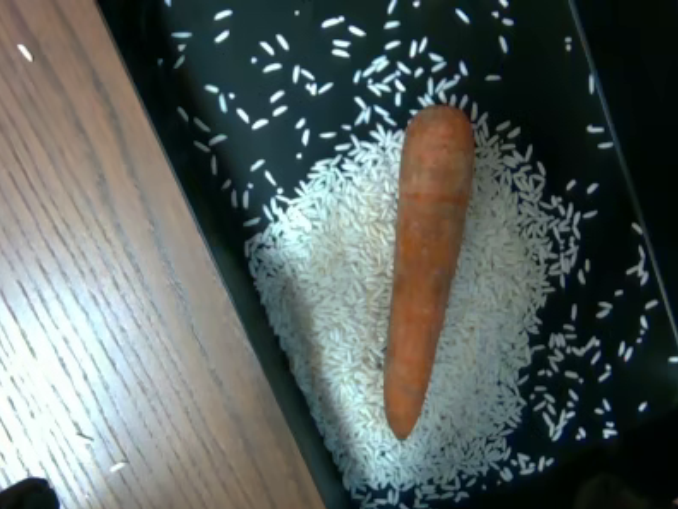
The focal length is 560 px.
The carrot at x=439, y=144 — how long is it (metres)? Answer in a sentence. The estimated length of the carrot at x=439, y=144 is 0.128 meters.
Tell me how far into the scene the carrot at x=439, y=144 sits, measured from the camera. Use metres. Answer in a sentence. The camera is separated from the carrot at x=439, y=144 by 0.202 meters.
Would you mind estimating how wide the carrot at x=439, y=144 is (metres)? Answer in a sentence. The estimated width of the carrot at x=439, y=144 is 0.022 meters.
